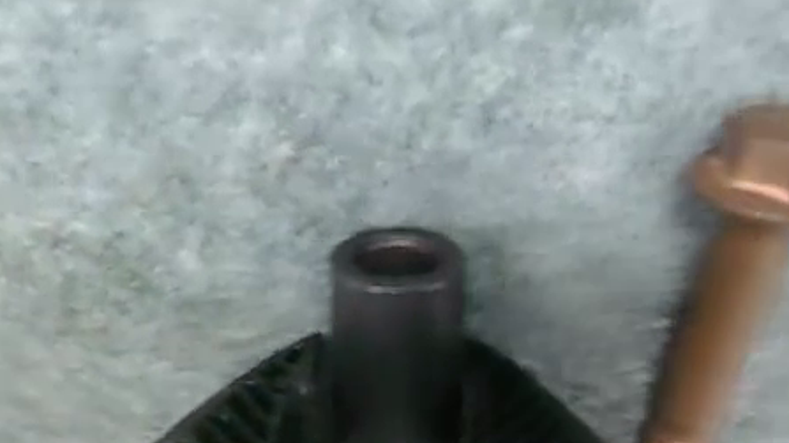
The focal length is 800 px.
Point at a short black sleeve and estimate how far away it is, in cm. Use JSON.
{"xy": [394, 311], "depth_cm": 9.9}
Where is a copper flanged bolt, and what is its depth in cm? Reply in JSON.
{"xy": [735, 307], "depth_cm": 10.9}
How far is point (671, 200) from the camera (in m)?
0.106
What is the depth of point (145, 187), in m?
0.106
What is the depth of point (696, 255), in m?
0.110
